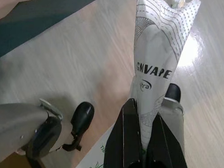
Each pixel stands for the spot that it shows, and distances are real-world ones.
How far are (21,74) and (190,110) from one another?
64.3 cm

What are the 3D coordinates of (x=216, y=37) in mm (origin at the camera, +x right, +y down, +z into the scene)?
(344, -152, 581)

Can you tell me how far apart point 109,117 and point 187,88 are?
0.955 ft

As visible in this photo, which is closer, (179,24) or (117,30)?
(179,24)

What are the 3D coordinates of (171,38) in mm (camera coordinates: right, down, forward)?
(21, -16, 64)

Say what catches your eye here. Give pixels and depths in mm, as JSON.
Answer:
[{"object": "white printed packet", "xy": [159, 60], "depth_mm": 65}]

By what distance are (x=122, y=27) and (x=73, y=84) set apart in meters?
0.274

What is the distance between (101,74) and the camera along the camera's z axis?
0.662m

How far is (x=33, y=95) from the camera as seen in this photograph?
2.378 feet

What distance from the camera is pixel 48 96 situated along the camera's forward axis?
2.337 feet

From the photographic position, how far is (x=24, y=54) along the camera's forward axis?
721 mm

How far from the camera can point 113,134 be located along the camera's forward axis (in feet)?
0.239

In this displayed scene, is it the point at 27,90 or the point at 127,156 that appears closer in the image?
the point at 127,156

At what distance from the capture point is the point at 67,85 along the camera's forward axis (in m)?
0.693

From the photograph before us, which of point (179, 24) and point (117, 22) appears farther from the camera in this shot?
point (117, 22)

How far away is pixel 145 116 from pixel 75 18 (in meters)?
0.663

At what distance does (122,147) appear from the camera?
0.220 feet

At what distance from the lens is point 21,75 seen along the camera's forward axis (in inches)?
28.78
